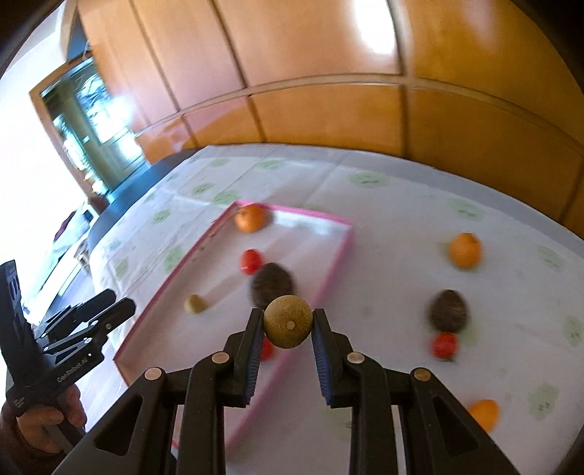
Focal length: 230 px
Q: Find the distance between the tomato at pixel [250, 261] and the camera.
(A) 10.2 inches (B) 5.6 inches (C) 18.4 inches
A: A
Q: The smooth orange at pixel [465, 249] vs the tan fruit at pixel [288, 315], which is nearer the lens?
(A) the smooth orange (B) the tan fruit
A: B
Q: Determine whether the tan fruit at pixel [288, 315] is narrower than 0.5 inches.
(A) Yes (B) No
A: B
